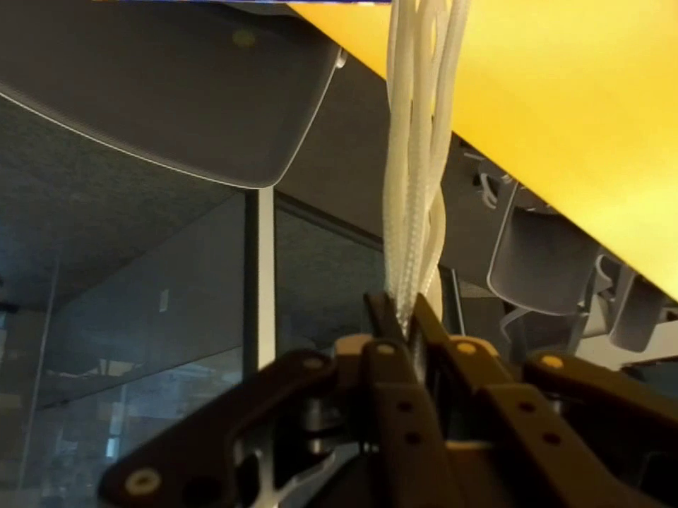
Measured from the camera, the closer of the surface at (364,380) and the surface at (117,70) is the surface at (364,380).
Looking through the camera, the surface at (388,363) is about 12.2 centimetres away.
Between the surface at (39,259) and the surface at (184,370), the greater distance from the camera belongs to the surface at (39,259).
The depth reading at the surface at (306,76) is 72.7 centimetres.
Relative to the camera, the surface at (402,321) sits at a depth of 16.0 centimetres.
